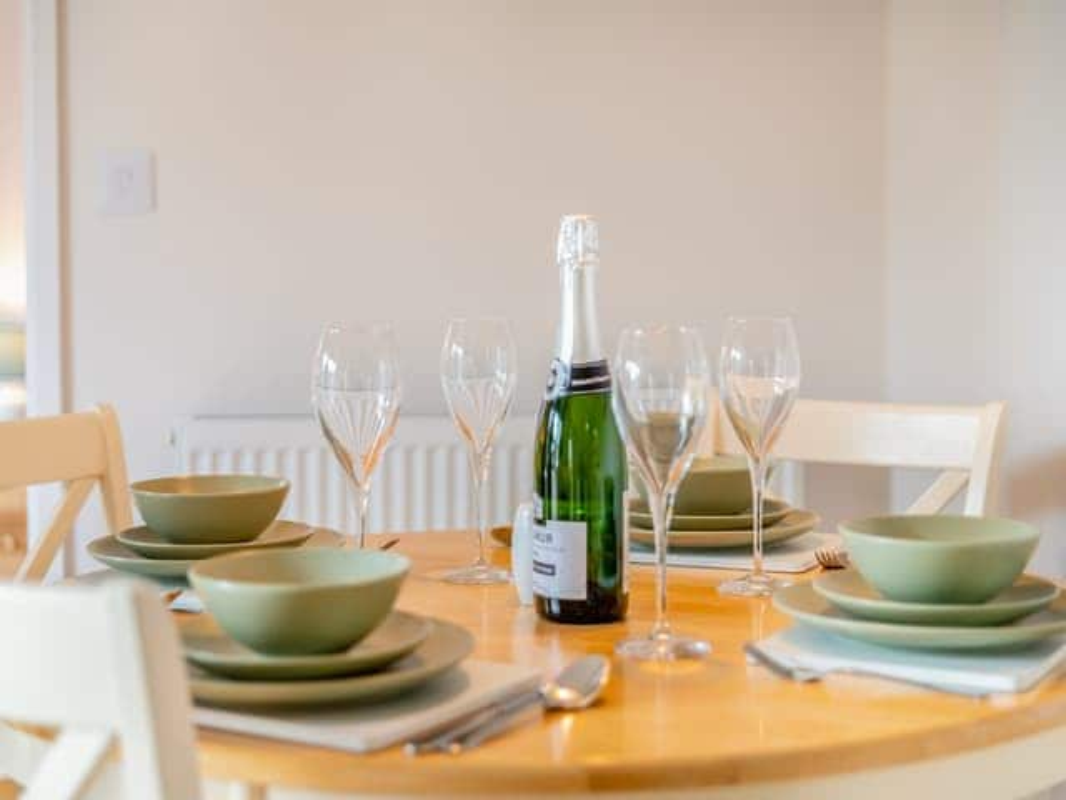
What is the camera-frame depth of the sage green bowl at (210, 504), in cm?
133.2
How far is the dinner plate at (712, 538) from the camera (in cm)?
145.2
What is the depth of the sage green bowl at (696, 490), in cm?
151.2
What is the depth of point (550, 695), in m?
0.908
